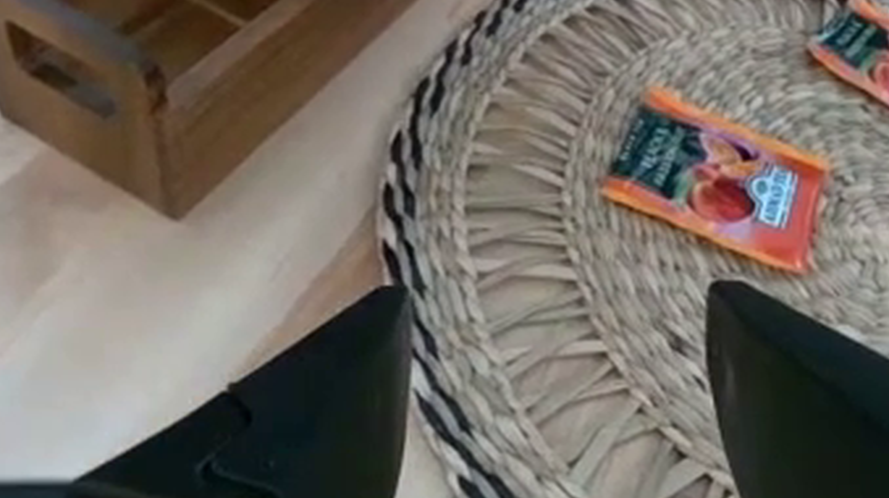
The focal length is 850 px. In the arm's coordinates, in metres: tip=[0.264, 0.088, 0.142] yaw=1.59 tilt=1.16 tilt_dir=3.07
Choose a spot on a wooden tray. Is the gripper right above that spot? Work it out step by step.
Wooden tray: pixel (142, 93)
Going straight down, the gripper lands: below the picture
Error right in the picture ≈ -0.091 m
Error up in the picture ≈ 0.113 m
Picture right, in the arm's axes = (cos(yaw), sin(yaw)) = (cos(1.59), sin(1.59)) = (-0.019, 1.000)
Picture up, in the arm's axes = (-sin(yaw), cos(yaw)) = (-1.000, -0.019)
Move = error right × picture right + error up × picture up = -0.091 × (-0.019, 1.000) + 0.113 × (-1.000, -0.019) = (-0.111, -0.093) m
New position = tip + move = (0.264, 0.088) + (-0.111, -0.093) = (0.153, -0.005) m
Distance to move = √((-0.111)² + (-0.093)²) = 0.145 m
Lined up (within 0.02 m)? 0.145 ≥ 0.02, so no
